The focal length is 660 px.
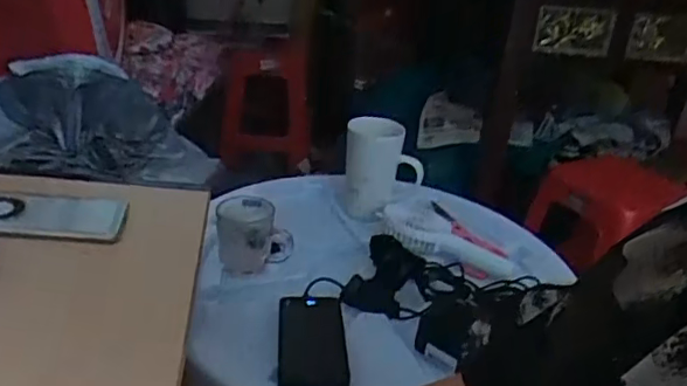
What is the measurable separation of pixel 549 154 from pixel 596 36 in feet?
1.472

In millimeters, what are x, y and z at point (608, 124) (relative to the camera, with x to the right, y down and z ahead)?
(935, -242, 2334)

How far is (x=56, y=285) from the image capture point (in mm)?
662

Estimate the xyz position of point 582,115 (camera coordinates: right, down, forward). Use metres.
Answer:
(0.830, -0.270, 2.295)

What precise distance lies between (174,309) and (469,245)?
1.463 feet

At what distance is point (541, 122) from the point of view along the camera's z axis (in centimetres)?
220.5

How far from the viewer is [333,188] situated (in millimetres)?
1099

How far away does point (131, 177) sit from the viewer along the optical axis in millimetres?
1298

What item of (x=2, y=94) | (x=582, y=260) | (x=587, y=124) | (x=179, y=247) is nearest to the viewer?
(x=179, y=247)

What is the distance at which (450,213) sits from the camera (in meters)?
1.023

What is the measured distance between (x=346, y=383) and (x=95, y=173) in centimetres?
83.6

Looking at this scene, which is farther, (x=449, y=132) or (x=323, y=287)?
(x=449, y=132)

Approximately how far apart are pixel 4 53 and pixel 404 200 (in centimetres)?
77.8

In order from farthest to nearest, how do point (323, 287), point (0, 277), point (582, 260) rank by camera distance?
point (582, 260)
point (323, 287)
point (0, 277)

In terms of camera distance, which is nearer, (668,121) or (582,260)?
(582,260)

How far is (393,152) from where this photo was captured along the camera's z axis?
40.07 inches

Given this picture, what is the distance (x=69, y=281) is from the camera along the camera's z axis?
668mm

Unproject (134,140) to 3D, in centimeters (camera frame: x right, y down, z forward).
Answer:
(-44.6, -11.1, 141.2)

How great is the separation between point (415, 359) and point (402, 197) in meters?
0.360

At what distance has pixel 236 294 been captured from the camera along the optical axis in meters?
0.817

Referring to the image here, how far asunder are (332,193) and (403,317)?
0.322 metres

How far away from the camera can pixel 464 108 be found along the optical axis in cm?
245.7
